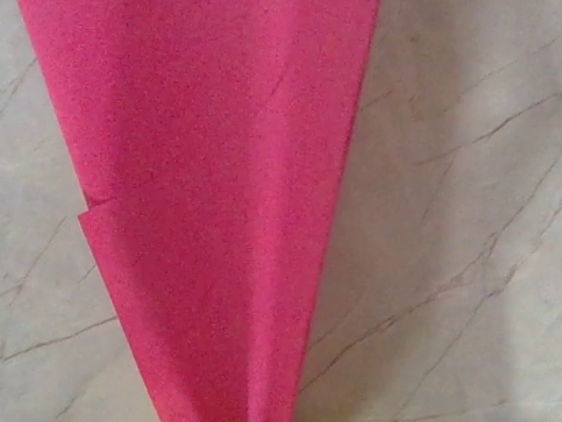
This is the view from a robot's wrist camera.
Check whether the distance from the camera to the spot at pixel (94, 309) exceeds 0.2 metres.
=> No
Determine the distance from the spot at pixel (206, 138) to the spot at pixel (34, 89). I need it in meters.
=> 0.040 metres
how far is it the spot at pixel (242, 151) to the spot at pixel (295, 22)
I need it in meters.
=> 0.027 metres
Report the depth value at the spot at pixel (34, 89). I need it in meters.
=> 0.111 metres
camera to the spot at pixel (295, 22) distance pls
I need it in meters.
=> 0.106 metres
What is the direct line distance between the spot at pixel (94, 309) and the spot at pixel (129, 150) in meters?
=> 0.032 metres
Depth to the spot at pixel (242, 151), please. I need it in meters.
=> 0.102 metres
